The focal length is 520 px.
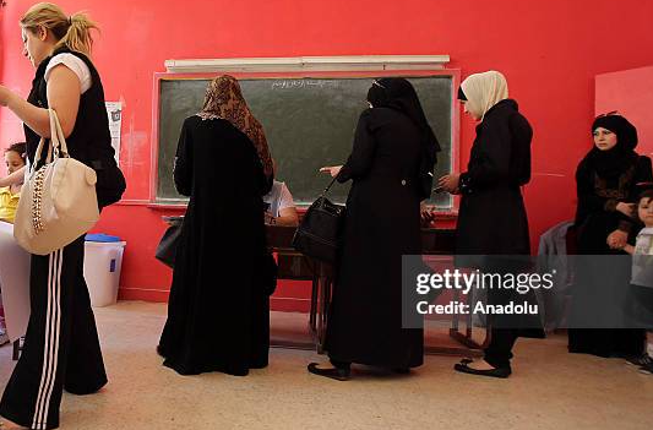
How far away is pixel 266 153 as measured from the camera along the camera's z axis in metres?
2.58

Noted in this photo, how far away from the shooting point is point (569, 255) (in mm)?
3601

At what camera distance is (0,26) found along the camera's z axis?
4808 millimetres

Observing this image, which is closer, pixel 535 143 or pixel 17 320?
pixel 17 320

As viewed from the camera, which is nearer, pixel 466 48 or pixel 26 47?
pixel 26 47

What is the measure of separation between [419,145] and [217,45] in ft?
8.94

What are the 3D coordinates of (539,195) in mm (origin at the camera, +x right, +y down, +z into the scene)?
(1638, -151, 3950)

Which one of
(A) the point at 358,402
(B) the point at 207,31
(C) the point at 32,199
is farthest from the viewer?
(B) the point at 207,31

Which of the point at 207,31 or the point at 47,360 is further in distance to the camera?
the point at 207,31

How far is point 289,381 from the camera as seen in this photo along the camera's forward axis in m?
2.38

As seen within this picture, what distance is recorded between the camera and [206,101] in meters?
2.50

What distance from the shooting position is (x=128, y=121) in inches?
179

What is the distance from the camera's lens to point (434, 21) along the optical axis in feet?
13.5

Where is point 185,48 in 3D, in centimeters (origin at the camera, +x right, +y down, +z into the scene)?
(-122, -144, 449)

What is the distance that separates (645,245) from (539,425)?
4.85ft

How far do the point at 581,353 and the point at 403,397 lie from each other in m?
1.57

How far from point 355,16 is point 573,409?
130 inches

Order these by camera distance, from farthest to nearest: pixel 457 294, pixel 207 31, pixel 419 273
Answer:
1. pixel 207 31
2. pixel 457 294
3. pixel 419 273

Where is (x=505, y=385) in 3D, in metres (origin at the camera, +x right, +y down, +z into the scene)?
(0.83, 0.79, 2.41)

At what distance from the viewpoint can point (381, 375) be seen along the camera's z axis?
2504 millimetres

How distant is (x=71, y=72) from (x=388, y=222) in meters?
1.37

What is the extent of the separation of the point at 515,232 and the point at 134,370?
190 cm

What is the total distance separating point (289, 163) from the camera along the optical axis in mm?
4286
